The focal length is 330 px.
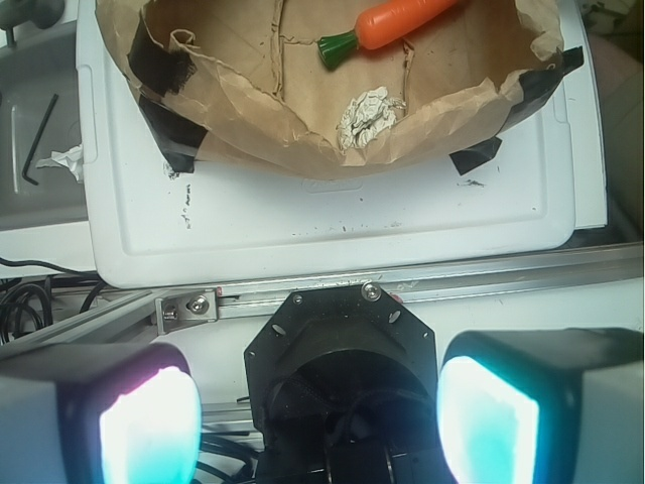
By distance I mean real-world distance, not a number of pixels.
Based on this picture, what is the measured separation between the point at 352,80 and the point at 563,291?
0.874ft

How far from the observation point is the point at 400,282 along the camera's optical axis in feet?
0.958

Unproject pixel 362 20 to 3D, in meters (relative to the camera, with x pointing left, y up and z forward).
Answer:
(-0.045, 0.183, 0.260)

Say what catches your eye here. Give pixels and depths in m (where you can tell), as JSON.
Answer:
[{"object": "white tray", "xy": [302, 217]}, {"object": "hex key", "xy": [36, 142]}, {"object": "paper scrap", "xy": [65, 159]}, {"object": "carrot", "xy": [399, 22]}, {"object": "aluminium rail", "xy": [483, 277], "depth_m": 0.290}, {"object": "white paper", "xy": [367, 116], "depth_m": 0.269}]

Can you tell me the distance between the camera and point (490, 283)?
290mm

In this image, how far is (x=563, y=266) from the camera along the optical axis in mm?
286

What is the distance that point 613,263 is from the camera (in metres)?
0.283

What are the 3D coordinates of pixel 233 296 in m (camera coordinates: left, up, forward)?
(0.066, -0.045, 0.300)

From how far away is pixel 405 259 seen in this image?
29.1 centimetres

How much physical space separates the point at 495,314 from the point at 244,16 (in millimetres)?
339

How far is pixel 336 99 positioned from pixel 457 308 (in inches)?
8.24

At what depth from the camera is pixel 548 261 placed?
0.286m

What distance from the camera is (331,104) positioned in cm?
27.6

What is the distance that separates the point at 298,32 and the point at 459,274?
9.91 inches

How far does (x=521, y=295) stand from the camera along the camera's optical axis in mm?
289
